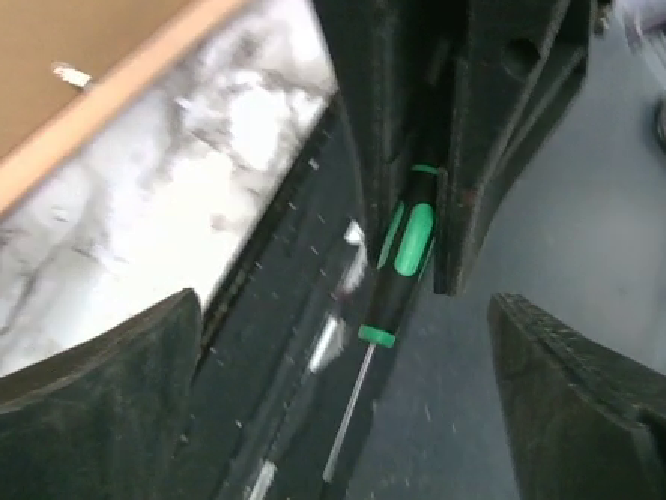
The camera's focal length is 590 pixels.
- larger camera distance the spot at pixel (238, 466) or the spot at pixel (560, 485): the spot at pixel (238, 466)
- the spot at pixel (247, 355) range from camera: 13.6 in
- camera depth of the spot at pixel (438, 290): 6.9 in
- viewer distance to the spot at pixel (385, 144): 6.0 in
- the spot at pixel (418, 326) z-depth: 16.7 in
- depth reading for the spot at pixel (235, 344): 13.4 in
